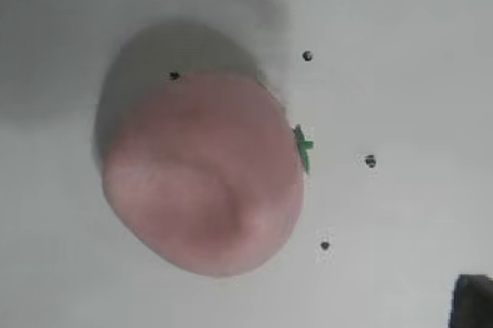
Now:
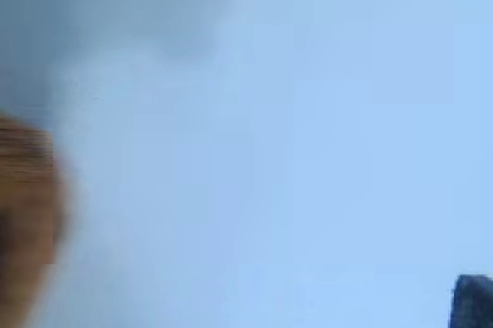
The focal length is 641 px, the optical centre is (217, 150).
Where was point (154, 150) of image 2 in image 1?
out of view
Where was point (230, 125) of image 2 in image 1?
out of view
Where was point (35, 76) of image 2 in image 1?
out of view
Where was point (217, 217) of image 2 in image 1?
out of view
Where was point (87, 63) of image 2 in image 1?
out of view
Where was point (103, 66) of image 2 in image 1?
out of view
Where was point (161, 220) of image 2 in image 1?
out of view
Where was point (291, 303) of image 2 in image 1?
out of view
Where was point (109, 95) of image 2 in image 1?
out of view
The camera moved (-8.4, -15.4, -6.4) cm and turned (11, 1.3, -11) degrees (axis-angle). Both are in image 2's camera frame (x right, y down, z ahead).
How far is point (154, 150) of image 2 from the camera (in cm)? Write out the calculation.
Match in image 1: out of view, so can't triangulate
Depth ~ 31.2 cm
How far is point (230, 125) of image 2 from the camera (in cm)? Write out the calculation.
Match in image 1: out of view, so can't triangulate
Depth ~ 31.4 cm
